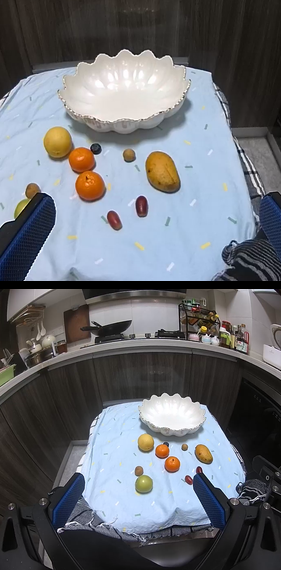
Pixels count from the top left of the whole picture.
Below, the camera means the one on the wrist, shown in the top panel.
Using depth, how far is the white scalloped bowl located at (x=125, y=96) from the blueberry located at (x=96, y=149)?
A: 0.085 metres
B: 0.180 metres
B
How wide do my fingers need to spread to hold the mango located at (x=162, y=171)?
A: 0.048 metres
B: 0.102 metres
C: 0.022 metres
A
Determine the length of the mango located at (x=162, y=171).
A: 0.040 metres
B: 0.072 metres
B
